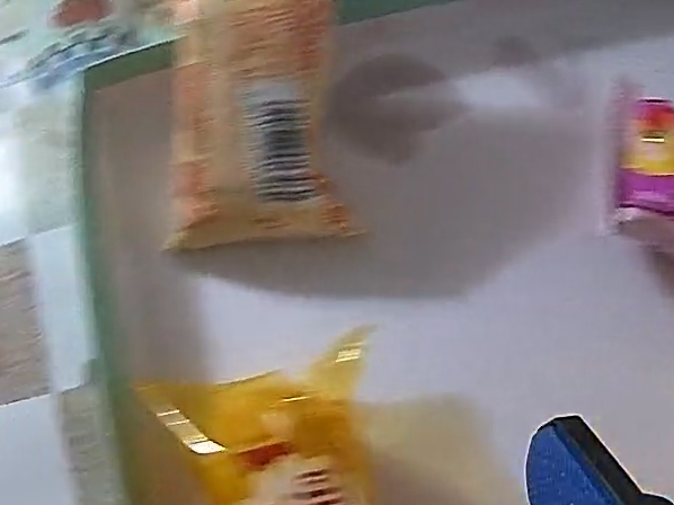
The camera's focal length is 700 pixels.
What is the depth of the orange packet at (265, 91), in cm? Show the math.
Physical size ≈ 4.8 cm
Edge pixels: (172, 95), (324, 90)
Size in pixels = √((324 − 172)² + (95 − 90)²) = 152 px
Depth = focal length × physical size ÷ size in pixels = 700 × 4.8 ÷ 152 = 22.1 cm
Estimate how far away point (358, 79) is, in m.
0.260
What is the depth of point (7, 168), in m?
0.271
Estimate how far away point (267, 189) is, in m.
0.212
